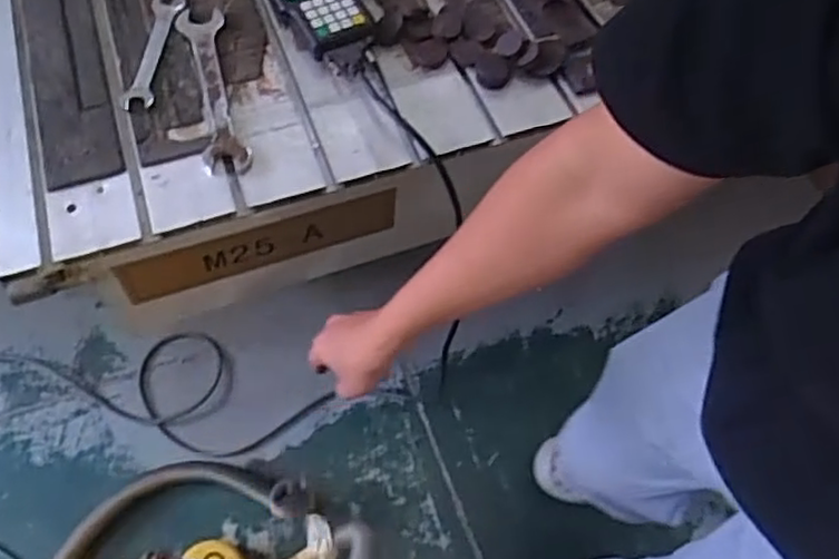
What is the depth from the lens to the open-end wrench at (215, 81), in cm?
88.0
